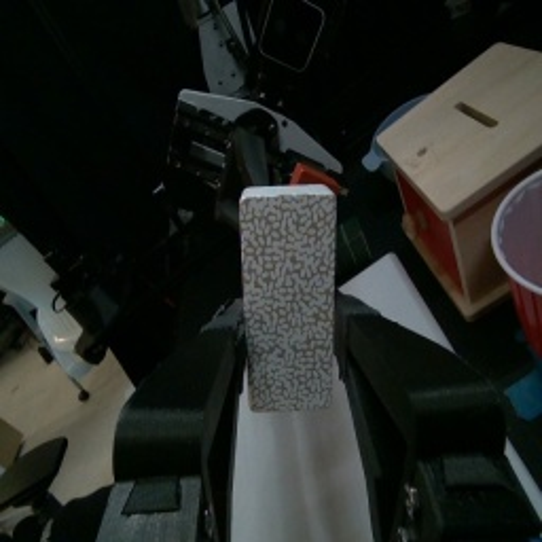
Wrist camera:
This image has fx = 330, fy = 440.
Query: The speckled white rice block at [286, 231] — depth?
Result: 0.121 m
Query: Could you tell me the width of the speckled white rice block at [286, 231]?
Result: 0.034 m
